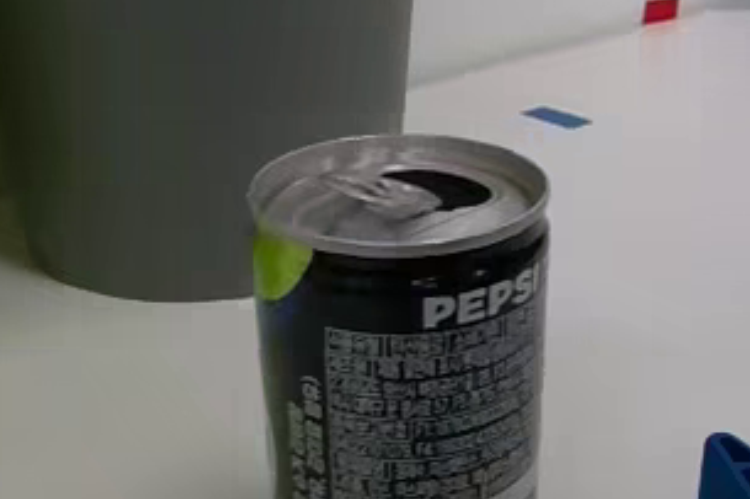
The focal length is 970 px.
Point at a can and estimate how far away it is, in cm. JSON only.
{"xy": [404, 325], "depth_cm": 14.9}
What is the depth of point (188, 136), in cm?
32.9
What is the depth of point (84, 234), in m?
0.355
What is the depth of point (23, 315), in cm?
35.1
